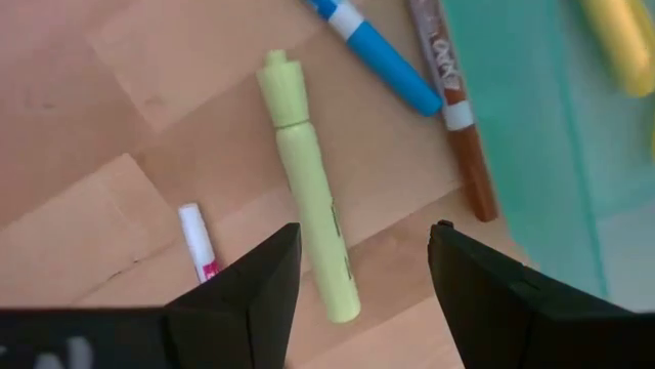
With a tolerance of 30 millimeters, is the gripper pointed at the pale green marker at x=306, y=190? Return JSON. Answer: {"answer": true}
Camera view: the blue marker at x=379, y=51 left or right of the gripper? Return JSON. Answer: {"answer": "right"}
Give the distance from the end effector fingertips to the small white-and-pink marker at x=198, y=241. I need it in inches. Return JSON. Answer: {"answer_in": 3.2}
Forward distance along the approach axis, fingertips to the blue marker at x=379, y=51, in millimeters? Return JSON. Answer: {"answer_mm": 45}
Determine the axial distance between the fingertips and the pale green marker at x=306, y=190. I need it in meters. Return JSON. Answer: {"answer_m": 0.033}
